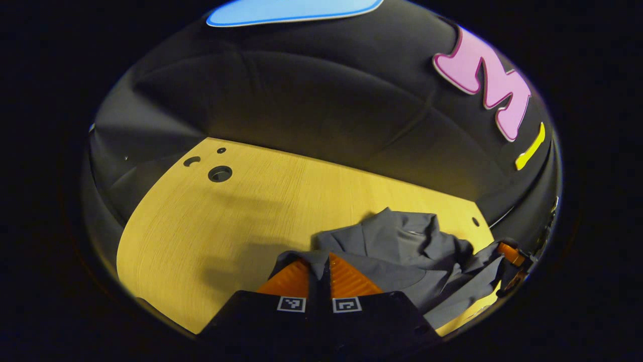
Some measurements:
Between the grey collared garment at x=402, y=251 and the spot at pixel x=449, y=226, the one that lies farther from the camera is the spot at pixel x=449, y=226.
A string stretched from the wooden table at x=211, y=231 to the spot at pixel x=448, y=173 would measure 55.8 cm.
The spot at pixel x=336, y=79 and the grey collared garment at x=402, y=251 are 36.7 cm apart.
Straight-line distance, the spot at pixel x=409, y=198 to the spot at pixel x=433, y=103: 27.6 cm.
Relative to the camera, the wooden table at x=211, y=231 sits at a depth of 19.4 cm.
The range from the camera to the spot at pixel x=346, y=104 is 24.0 cm.
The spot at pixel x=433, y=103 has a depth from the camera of 19.8 cm.
